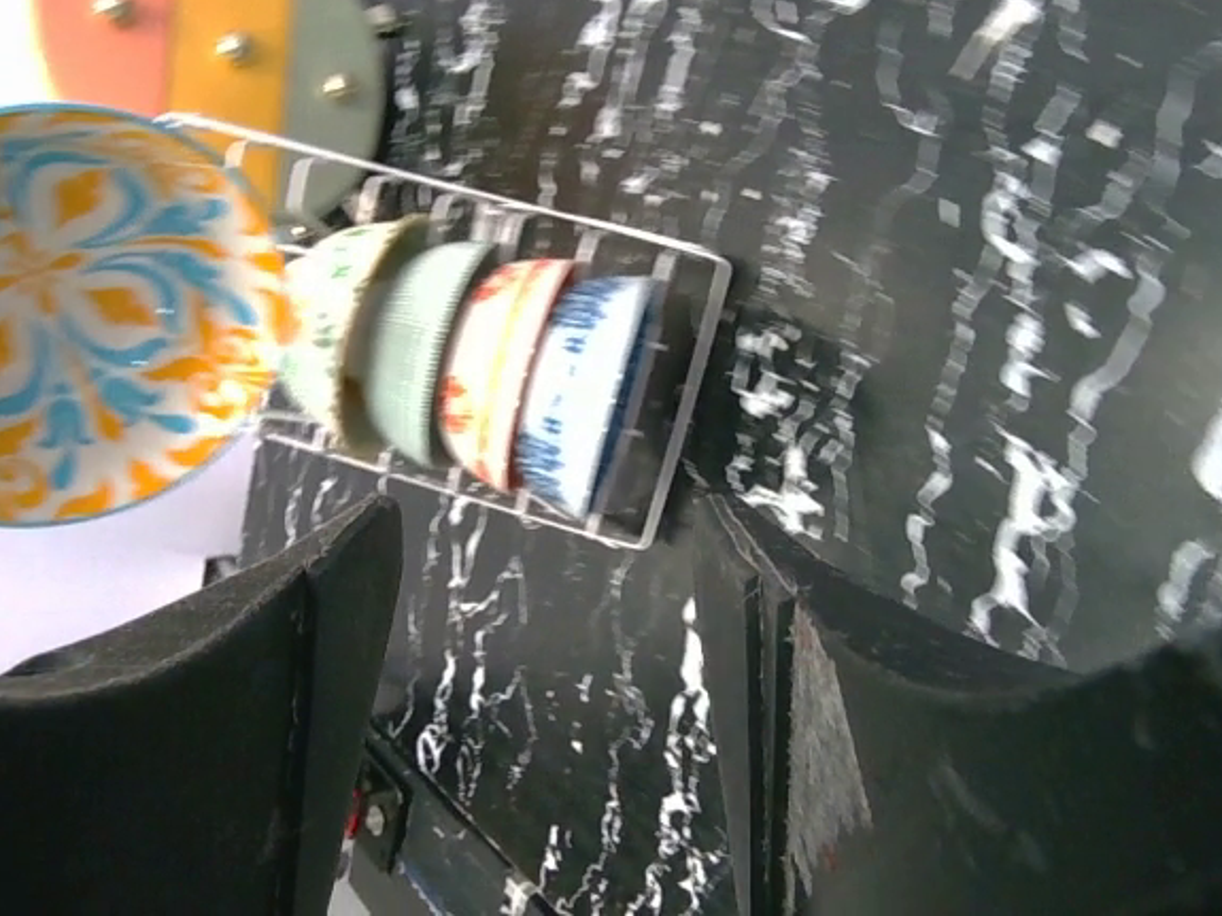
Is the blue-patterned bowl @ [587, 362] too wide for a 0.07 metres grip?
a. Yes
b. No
b.
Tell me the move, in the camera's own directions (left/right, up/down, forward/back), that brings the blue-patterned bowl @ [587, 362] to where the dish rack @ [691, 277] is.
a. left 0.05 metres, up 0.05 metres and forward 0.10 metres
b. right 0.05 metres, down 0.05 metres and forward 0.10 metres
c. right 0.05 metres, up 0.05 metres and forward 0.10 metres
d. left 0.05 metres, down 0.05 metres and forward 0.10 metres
c.
